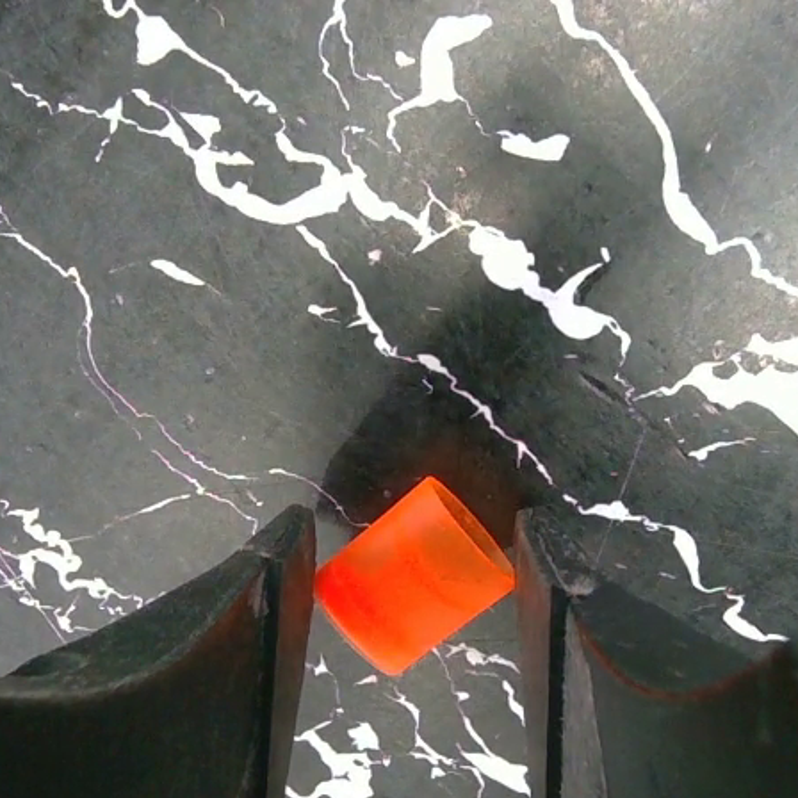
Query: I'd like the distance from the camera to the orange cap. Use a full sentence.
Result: The camera depth at the orange cap is 5.5 inches.
